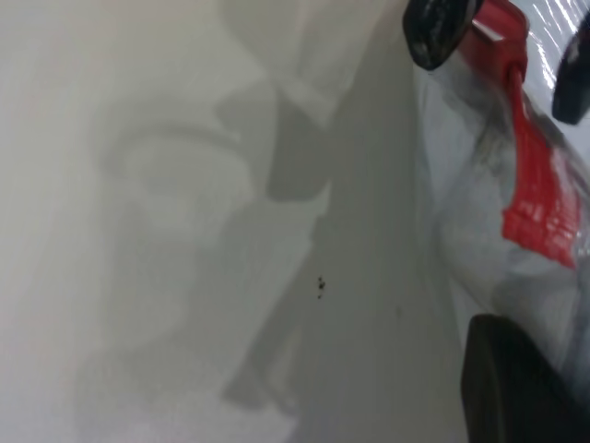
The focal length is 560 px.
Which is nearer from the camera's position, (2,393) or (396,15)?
(2,393)

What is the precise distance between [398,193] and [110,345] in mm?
121

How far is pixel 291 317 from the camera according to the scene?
19.0 centimetres

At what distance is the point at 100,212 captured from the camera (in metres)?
0.183

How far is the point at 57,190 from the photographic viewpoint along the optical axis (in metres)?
0.182

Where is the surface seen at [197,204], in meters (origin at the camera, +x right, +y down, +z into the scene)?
(-0.036, -0.008, 0.194)

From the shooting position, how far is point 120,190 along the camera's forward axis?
188 mm

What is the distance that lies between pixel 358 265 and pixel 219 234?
0.052 metres

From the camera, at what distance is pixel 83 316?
0.554 feet

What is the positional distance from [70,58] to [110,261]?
0.261 ft

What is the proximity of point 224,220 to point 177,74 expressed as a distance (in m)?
0.062

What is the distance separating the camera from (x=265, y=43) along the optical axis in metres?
0.235

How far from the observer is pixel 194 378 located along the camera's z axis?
173mm

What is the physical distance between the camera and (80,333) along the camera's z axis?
167 mm

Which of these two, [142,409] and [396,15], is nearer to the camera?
[142,409]

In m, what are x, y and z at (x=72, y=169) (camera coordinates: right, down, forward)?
(-0.075, -0.019, 0.187)

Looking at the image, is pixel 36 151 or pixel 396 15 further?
pixel 396 15

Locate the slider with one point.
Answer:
[503, 45]
